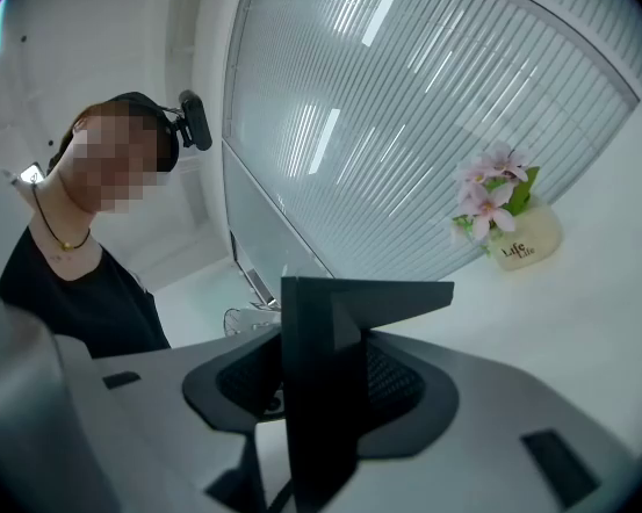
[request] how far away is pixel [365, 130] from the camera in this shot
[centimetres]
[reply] 42.3 centimetres
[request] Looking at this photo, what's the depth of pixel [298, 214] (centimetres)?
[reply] 80.5 centimetres
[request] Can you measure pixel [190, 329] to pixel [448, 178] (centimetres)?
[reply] 288.1 centimetres
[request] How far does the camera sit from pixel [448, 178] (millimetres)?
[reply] 338 millimetres
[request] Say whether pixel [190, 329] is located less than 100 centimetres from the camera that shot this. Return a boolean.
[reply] false
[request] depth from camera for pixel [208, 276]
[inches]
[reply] 94.0 inches
